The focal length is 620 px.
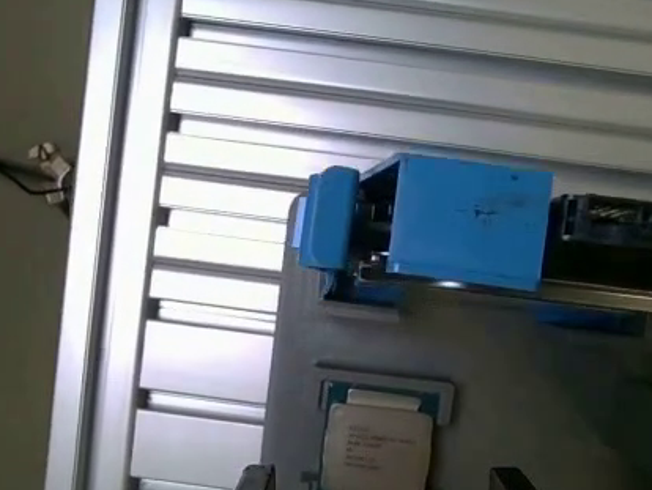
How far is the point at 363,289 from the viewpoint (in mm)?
240

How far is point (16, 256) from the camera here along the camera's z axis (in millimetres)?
1097

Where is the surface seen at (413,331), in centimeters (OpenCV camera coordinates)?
(3.6, 3.6, 25.3)

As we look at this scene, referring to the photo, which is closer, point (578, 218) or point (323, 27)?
point (578, 218)

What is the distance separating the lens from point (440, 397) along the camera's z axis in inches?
9.50

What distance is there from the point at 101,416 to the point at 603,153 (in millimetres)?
242

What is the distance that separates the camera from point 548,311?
9.54 inches

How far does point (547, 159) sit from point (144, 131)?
17.0 centimetres

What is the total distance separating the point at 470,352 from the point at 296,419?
7.7cm

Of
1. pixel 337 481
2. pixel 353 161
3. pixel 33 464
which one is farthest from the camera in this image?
pixel 33 464

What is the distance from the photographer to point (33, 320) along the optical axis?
1.091m

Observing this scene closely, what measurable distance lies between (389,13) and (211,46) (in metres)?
0.075

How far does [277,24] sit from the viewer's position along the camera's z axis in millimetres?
267

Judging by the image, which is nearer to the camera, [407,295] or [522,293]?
[522,293]

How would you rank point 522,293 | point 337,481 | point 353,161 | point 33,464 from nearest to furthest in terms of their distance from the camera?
point 522,293, point 337,481, point 353,161, point 33,464

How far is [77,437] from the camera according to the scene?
26.0cm

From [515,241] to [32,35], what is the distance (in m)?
1.203

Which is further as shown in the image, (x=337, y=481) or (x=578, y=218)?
(x=337, y=481)

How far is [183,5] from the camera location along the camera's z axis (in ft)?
0.881

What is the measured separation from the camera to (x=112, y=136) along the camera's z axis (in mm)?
266

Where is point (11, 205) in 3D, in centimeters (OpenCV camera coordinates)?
(-55.2, -6.8, 110.0)

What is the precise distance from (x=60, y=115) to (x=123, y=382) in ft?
3.133

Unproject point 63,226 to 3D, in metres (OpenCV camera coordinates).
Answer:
(-0.458, -0.032, 1.092)
